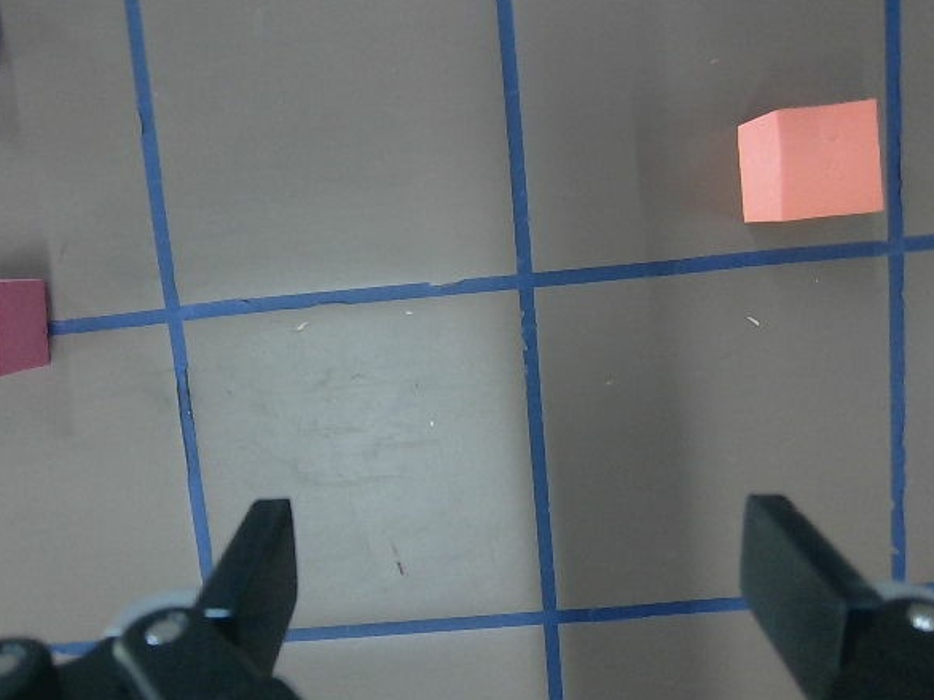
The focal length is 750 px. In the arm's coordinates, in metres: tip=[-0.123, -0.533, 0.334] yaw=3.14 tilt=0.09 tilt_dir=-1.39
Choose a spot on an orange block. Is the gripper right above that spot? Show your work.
Orange block: at (807, 158)
Spot straight below the gripper: (502, 329)
Offset right in the image ≈ 0.173 m
Offset up in the image ≈ 0.102 m
Image right, in the arm's axes = (cos(yaw), sin(yaw)) = (cos(3.14), sin(3.14)) = (-1.000, 0.002)
Image up, in the arm's axes = (-sin(yaw), cos(yaw)) = (-0.002, -1.000)
Move = offset right · image right + offset up · image up = 0.173 · (-1.000, 0.002) + 0.102 · (-0.002, -1.000) = (-0.173, -0.102) m
Target = tip + move = (-0.123, -0.533) + (-0.173, -0.102) = (-0.296, -0.635) m
Length of the move = √((-0.173)² + (-0.102)²) = 0.201 m
Lined up (within 0.02 m)? 0.201 ≥ 0.02, so no
